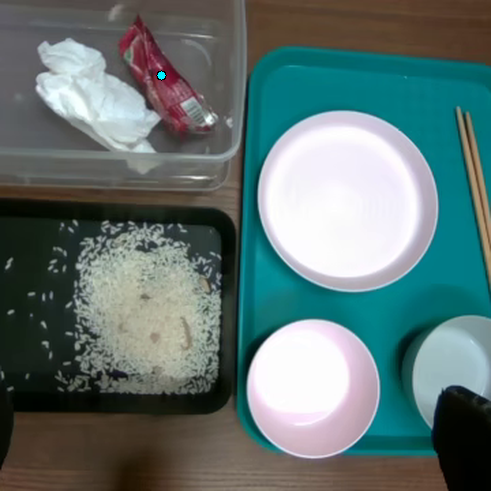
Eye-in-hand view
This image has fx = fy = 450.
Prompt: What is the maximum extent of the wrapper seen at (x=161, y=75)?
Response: about 0.125 m

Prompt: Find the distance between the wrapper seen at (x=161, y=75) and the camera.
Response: about 0.439 m

